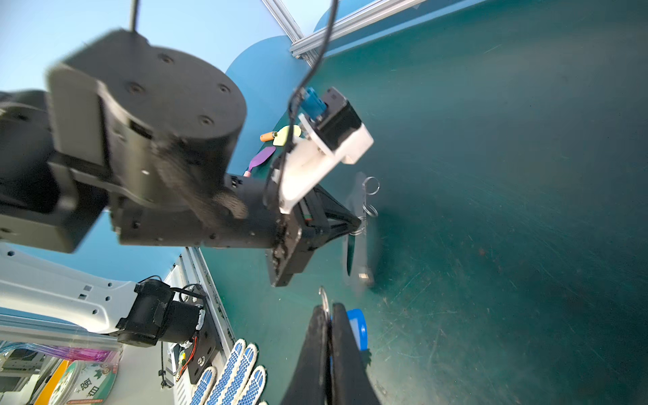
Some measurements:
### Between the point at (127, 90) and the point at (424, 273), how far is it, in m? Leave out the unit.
0.283

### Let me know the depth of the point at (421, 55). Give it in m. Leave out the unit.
0.464

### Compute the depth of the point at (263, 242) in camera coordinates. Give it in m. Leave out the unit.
0.189

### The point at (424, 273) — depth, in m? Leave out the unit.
0.255

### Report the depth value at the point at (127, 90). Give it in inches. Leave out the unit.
3.7

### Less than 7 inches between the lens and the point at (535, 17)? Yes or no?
No

